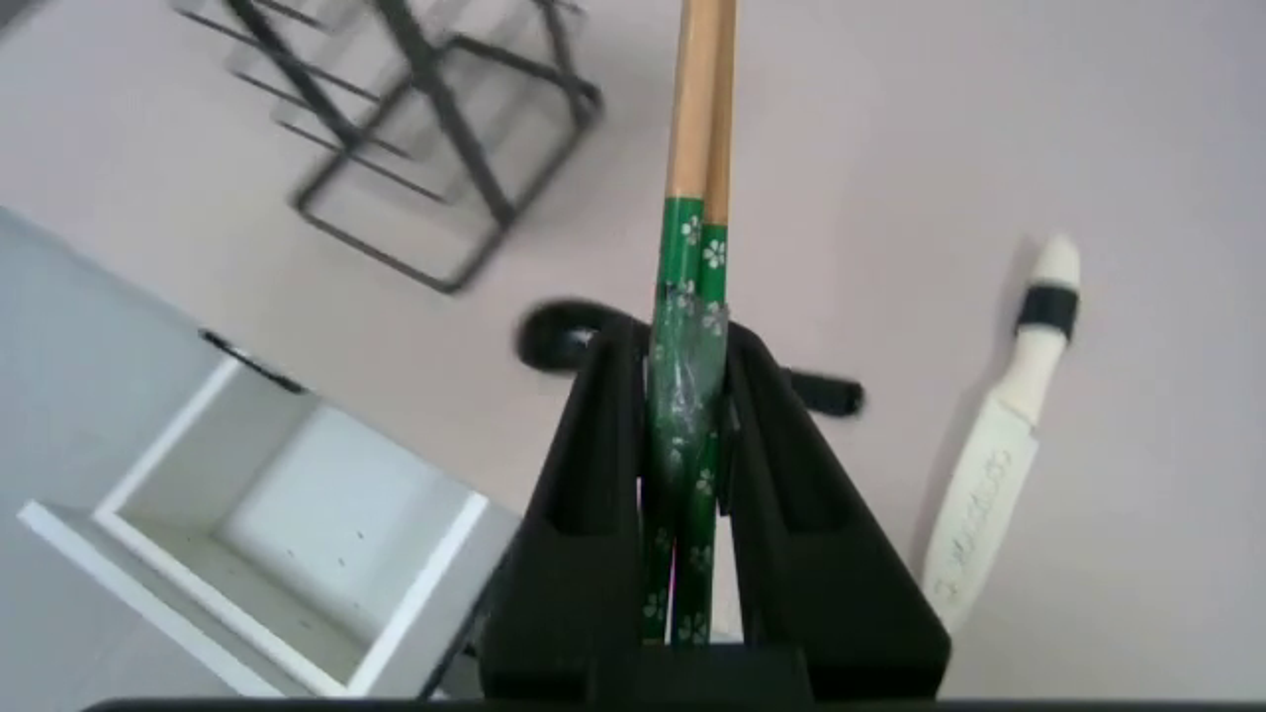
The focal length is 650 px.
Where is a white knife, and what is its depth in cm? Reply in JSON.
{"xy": [992, 471], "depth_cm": 27.6}
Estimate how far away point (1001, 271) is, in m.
0.33
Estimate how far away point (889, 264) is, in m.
0.34
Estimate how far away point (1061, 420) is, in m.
0.29
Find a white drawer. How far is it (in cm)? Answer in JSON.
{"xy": [279, 536], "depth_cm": 71.0}
